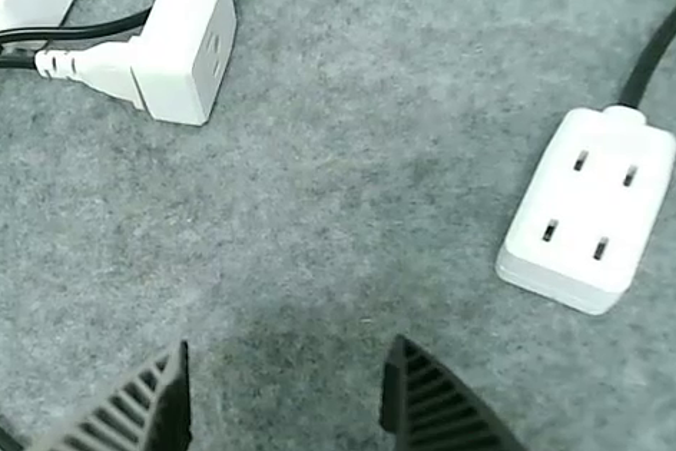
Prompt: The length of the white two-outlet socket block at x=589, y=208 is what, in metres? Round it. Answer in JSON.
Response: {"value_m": 0.06}

